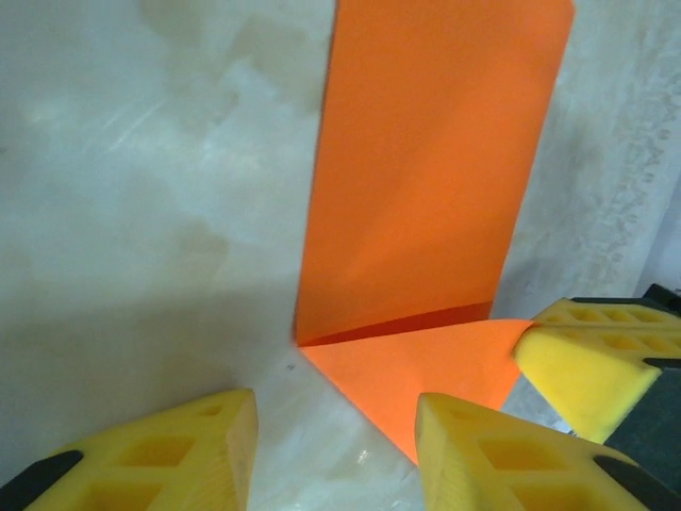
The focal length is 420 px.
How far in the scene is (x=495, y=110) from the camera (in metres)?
0.134

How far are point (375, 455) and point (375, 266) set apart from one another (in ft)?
0.258

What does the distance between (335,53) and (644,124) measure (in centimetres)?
31.1

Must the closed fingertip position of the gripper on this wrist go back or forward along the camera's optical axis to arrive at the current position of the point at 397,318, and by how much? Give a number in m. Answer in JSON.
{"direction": "forward", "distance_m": 0.036}

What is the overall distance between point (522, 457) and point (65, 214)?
0.273 feet

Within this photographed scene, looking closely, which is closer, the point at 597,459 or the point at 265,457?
the point at 597,459

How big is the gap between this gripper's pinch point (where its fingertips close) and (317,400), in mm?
24

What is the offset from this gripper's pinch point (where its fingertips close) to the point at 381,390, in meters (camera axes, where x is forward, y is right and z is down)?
(0.037, 0.014, 0.007)

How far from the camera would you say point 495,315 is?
0.197 m

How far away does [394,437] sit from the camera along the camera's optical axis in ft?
0.488

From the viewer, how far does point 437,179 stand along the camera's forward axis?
12.3 cm

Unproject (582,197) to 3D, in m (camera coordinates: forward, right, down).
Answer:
(0.240, 0.144, -0.036)

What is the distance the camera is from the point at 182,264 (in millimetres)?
75

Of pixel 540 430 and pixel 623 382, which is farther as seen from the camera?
pixel 623 382

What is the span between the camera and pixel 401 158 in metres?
0.109

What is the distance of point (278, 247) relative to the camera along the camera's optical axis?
8.9cm

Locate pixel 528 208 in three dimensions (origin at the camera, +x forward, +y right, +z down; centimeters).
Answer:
(18.5, 8.6, -2.3)

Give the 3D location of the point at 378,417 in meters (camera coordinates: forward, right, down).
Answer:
(0.137, 0.015, 0.052)

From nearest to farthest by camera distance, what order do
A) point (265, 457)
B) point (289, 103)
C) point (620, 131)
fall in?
1. point (289, 103)
2. point (265, 457)
3. point (620, 131)

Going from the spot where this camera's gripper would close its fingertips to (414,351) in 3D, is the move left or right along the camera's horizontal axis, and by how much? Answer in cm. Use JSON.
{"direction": "right", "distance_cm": 2.5}

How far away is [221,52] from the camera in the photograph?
6.8 cm

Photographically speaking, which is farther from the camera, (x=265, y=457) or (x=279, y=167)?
(x=265, y=457)

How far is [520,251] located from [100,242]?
18.0 cm

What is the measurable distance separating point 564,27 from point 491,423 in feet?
0.492

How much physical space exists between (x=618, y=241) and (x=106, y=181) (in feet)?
1.346

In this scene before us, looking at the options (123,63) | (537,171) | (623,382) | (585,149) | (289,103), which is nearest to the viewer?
(123,63)

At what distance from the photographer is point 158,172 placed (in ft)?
0.219
